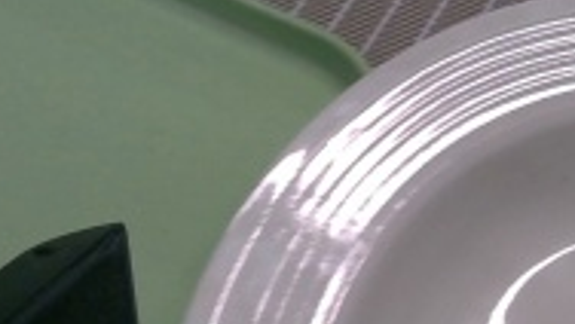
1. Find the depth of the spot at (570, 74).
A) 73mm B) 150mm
B
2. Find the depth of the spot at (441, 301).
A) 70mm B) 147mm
B
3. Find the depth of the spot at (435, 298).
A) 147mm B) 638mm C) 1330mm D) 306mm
A
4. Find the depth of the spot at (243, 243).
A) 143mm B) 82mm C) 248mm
A
